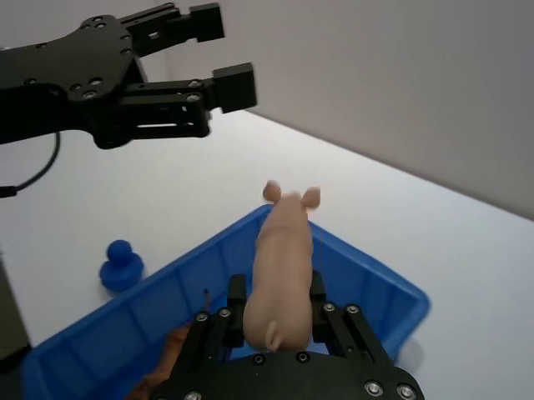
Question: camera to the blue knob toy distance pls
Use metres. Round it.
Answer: 0.35 m

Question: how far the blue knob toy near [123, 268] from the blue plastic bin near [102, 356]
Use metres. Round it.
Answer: 0.11 m

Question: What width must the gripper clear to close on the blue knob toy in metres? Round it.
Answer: 0.04 m

